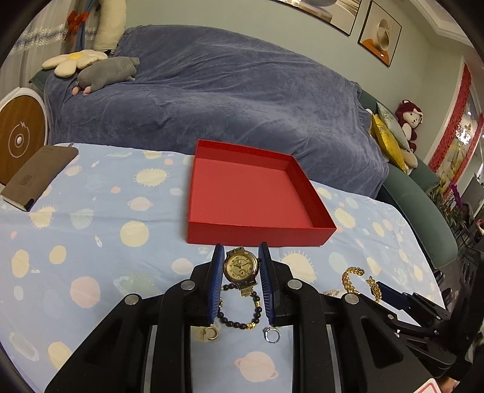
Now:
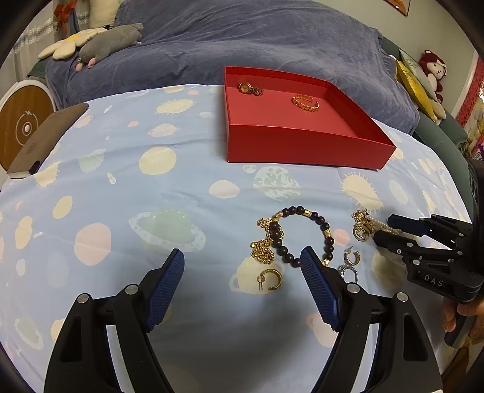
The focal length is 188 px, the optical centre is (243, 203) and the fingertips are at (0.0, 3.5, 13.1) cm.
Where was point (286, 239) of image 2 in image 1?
[224, 307]
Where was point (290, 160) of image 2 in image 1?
[237, 243]
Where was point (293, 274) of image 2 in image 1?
[226, 330]
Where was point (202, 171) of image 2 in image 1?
[167, 249]
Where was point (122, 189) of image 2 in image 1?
[106, 253]
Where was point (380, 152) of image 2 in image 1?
[321, 234]
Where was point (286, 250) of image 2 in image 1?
[223, 315]
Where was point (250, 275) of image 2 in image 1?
[195, 329]
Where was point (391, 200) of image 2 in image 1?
[327, 272]
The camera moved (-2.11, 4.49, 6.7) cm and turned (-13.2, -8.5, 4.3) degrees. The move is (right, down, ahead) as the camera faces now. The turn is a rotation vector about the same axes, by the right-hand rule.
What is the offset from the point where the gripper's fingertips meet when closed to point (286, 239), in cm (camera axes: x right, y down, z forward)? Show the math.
In image 1: (224, 307)
Lens distortion: too large to triangulate
Estimated depth ≈ 15.9 cm
Right of the camera ≈ 3.8 cm
Down from the camera ≈ 3.1 cm
Offset = (right, down, depth) - fingertips = (3.8, 3.1, 15.9) - (0.0, 3.5, 13.1) = (3.8, -0.4, 2.8) cm
Would the fingertips close on that exact spot? no
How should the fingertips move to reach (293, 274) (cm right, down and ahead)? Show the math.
In image 1: (226, 330)
Lens distortion: too large to triangulate
Estimated depth ≈ 14.2 cm
Right of the camera ≈ 4.1 cm
Down from the camera ≈ 5.8 cm
Offset = (right, down, depth) - fingertips = (4.1, 5.8, 14.2) - (0.0, 3.5, 13.1) = (4.1, 2.3, 1.1) cm
Would the fingertips close on that exact spot? no
